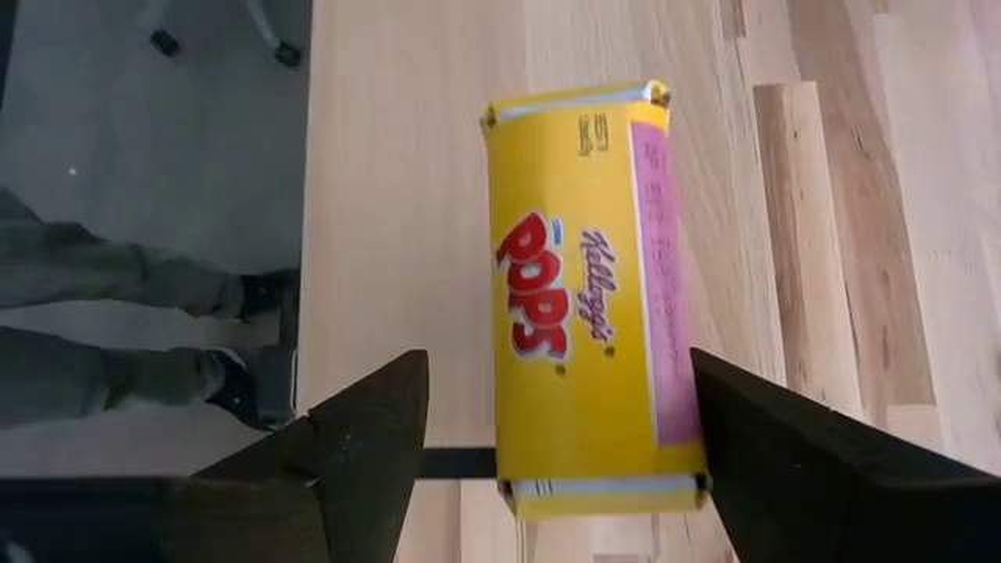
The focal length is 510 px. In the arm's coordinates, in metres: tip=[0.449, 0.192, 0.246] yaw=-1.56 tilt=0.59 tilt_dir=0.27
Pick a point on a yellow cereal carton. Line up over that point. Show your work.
Yellow cereal carton: pixel (599, 437)
Where the gripper would land: (559, 369)
Offset right in the image ≈ 0.008 m
Offset up in the image ≈ -0.012 m
Image right, in the arm's axes = (cos(yaw), sin(yaw)) = (cos(-1.56), sin(-1.56)) = (0.011, -1.000)
Image up, in the arm's axes = (-sin(yaw), cos(yaw)) = (1.000, 0.011)
Move = offset right × image right + offset up × image up = 0.008 × (0.011, -1.000) + (-0.012) × (1.000, 0.011) = (-0.012, -0.008) m
Goal = tip + move = (0.449, 0.192) + (-0.012, -0.008) = (0.437, 0.184) m
Distance to move = √((-0.012)² + (-0.008)²) = 0.014 m
Lined up to begin with (within 0.02 m)? 0.014 < 0.02, so yes
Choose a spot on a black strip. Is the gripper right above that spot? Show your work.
Black strip: pixel (449, 462)
Where the gripper would land: (559, 369)
Offset right in the image ≈ -0.044 m
Offset up in the image ≈ -0.029 m
Image right, in the arm's axes = (cos(yaw), sin(yaw)) = (cos(-1.56), sin(-1.56)) = (0.011, -1.000)
Image up, in the arm's axes = (-sin(yaw), cos(yaw)) = (1.000, 0.011)
Move = offset right × image right + offset up × image up = -0.044 × (0.011, -1.000) + (-0.029) × (1.000, 0.011) = (-0.029, 0.044) m
Goal = tip + move = (0.449, 0.192) + (-0.029, 0.044) = (0.420, 0.236) m
Distance to move = √((-0.029)² + 0.044²) = 0.053 m
Lined up (within 0.02 m)? 0.053 ≥ 0.02, so no
